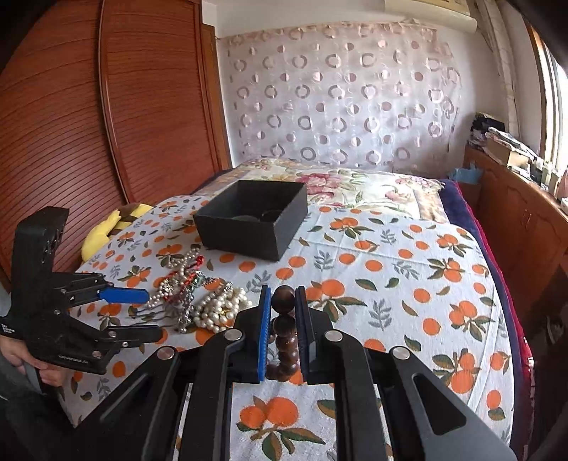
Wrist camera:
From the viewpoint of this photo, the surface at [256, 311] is 96 mm away.
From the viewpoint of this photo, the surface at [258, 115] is 2018 mm away.
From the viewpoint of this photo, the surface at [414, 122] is 1510 mm away.
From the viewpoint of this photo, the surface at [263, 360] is 70 mm away.
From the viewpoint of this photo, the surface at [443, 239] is 272 mm away.
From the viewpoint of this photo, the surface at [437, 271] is 224 mm away.
